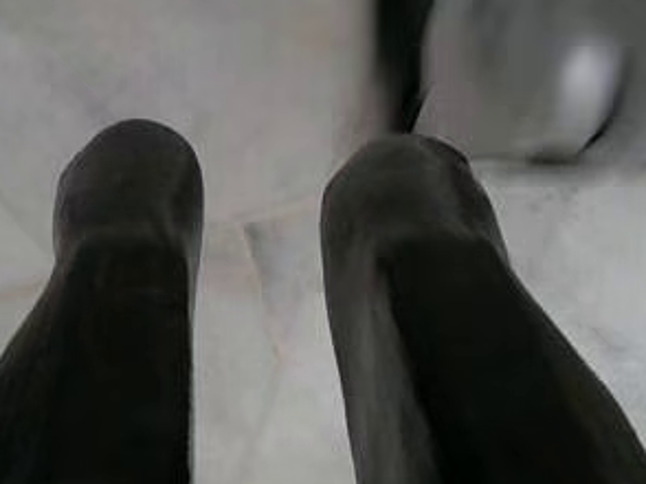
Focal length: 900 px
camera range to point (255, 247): 65.2 cm
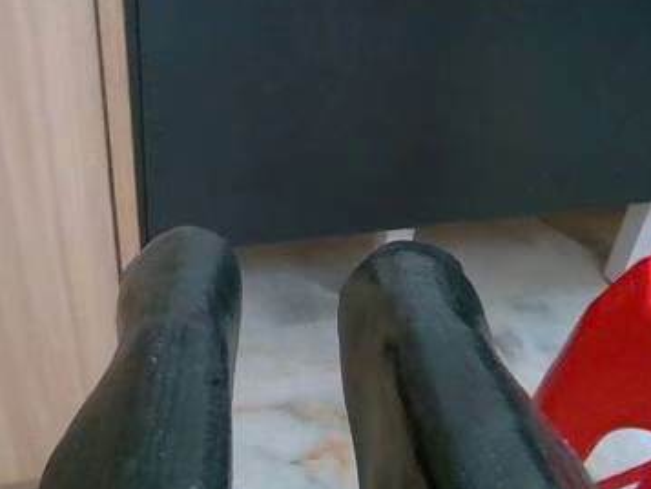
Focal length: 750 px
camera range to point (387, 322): 8.2 cm
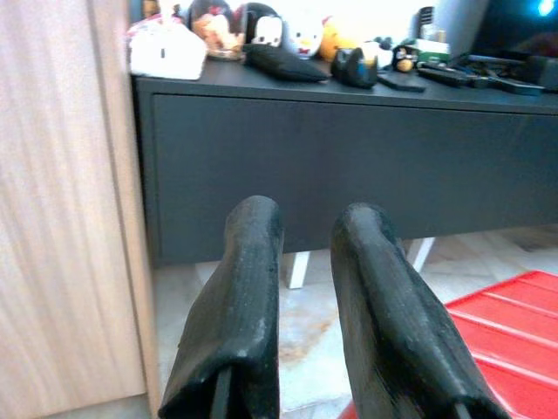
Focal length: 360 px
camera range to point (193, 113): 52.2 cm
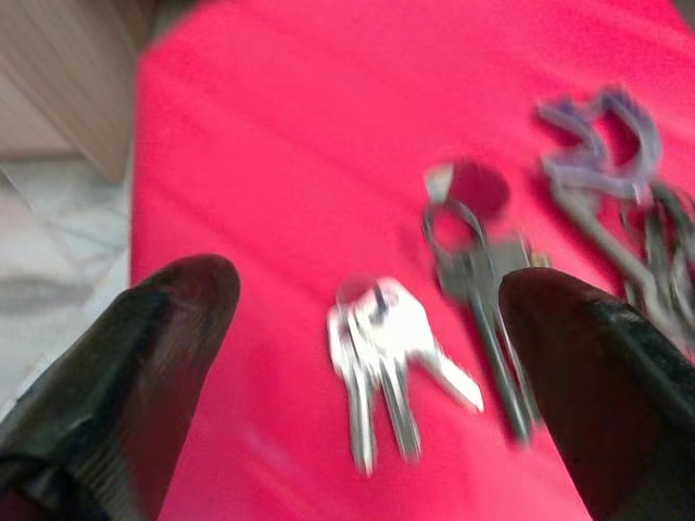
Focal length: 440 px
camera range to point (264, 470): 12.8 cm
